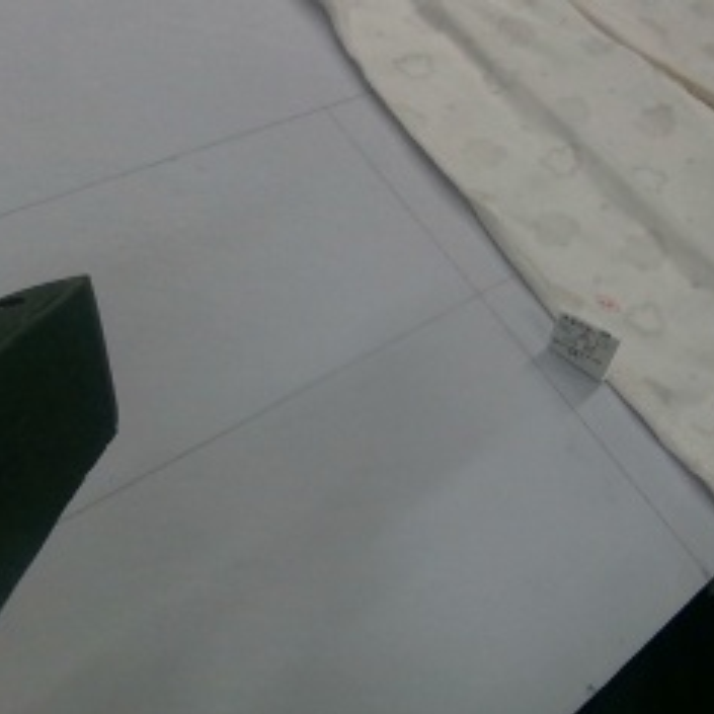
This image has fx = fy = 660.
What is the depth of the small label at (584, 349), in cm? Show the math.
Actual span ≈ 1.8 cm
Edges: (554, 334), (608, 361)
Span in the image = sqrt((608 - 554)^2 + (361 - 334)^2) = 60 px
Distance from the camera = focal length * actual span / span in the image = 660 * 1.8 / 60 = 19.8 cm
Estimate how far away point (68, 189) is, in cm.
20.3
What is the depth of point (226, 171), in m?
0.219
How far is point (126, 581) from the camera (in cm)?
15.5
